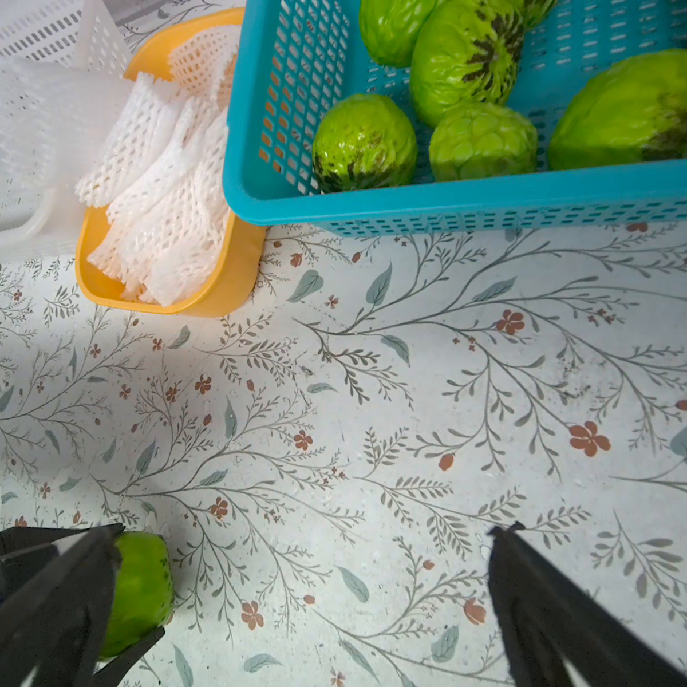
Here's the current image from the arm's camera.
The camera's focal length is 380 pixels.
**hmm, the yellow tray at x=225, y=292... left of my hand or right?**
left

**What's the distance from my viewpoint to the yellow tray? (in cm) Just the number.**
29.9

**what's the forward distance to the teal basket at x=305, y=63 from the fingertips along the tool axis
(in cm) Just the number.**
27.9

